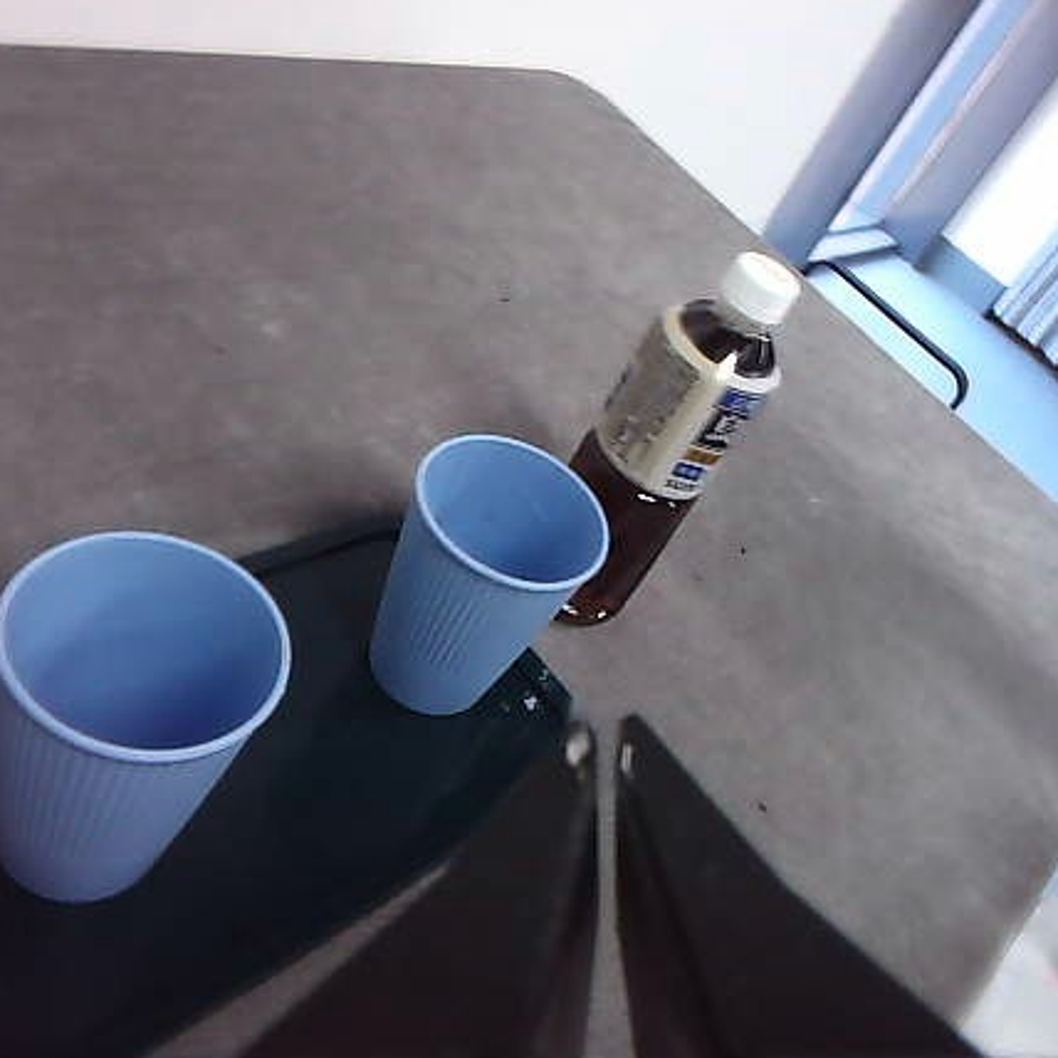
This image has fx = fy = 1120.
which way does the white cap seen at (762, 285) need to move to get to the tray seen at (354, 792)? left or right?
Answer: left
Hey, in this wrist-cam shot, is the bottle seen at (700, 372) down or up from the tray seen at (354, 792)?
Answer: up
With the bottle as the reference, is the tray seen at (354, 792) to its left or right in the image?
Answer: left
